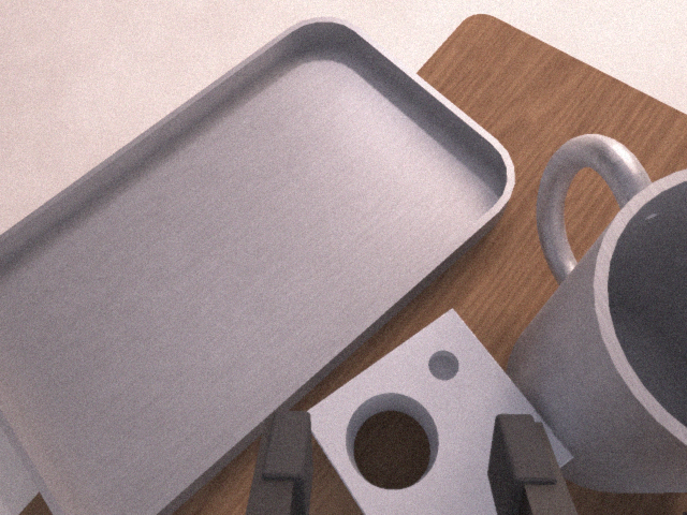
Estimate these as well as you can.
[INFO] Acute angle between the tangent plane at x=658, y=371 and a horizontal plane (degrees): 0
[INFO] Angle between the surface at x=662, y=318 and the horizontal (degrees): 90
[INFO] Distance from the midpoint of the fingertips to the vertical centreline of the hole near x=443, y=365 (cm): 3.3
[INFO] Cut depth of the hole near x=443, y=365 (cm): 0.8
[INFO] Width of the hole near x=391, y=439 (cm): 3.0
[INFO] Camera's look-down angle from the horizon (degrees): 67
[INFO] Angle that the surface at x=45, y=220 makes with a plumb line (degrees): 0
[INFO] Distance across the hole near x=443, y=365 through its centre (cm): 1.0
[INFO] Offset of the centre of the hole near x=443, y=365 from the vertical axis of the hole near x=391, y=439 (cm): 3.0
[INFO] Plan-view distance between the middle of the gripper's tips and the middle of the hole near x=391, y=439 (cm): 0.5
